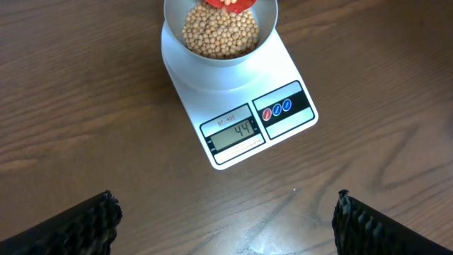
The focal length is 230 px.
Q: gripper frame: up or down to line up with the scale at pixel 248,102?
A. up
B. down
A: B
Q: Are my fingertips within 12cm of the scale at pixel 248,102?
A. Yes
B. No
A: B
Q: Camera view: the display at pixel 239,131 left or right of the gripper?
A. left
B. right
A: B
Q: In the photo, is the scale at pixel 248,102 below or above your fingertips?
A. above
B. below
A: A
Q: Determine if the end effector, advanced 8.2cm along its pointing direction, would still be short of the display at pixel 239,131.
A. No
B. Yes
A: B
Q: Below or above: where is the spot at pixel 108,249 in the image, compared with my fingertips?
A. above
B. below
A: B
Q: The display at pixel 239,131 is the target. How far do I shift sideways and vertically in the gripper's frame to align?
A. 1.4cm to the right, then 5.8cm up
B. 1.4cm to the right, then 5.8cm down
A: B
